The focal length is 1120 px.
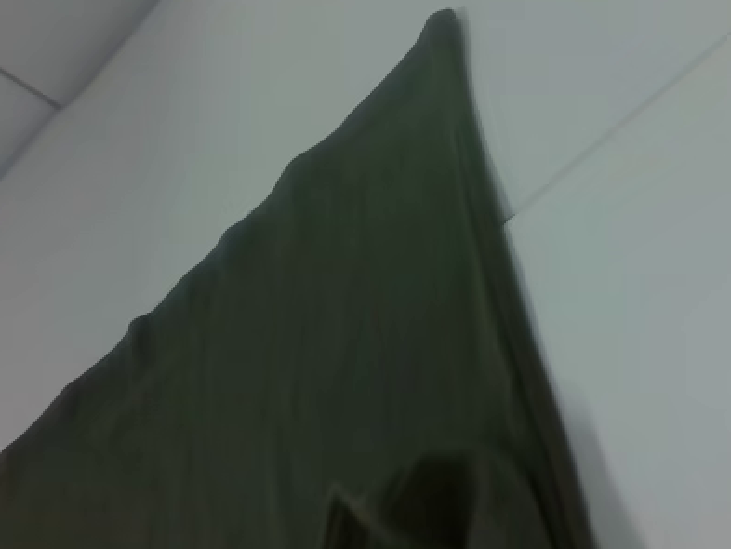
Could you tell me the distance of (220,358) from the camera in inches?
20.90

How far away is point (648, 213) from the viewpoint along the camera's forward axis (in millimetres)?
344

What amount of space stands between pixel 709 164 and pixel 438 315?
0.12 meters

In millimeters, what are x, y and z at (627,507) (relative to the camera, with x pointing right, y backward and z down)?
(68, -296, 61)

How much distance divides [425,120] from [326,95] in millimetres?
116

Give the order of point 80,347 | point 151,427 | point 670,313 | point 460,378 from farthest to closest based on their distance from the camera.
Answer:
point 80,347, point 151,427, point 460,378, point 670,313

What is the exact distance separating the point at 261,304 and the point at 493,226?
155 mm

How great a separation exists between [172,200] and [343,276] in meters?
0.25

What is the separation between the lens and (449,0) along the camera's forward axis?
52.8cm

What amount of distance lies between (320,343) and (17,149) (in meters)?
0.73

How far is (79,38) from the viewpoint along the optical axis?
1009 millimetres

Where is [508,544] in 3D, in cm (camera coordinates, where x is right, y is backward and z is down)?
(3.9, -31.0, 7.4)

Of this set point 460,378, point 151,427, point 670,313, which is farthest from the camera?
point 151,427

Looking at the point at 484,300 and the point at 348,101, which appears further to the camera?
the point at 348,101

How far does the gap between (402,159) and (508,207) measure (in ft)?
0.29

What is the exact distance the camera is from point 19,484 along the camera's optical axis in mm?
662

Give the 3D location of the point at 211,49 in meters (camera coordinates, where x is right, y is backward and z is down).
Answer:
(-0.109, -0.792, -0.159)

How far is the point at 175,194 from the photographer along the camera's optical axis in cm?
69.9

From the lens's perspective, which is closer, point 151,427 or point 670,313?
point 670,313

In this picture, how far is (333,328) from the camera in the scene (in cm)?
46.0

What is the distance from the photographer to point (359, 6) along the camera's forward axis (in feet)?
2.00

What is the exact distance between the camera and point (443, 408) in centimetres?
37.5

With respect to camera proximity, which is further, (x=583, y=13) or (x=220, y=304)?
(x=220, y=304)
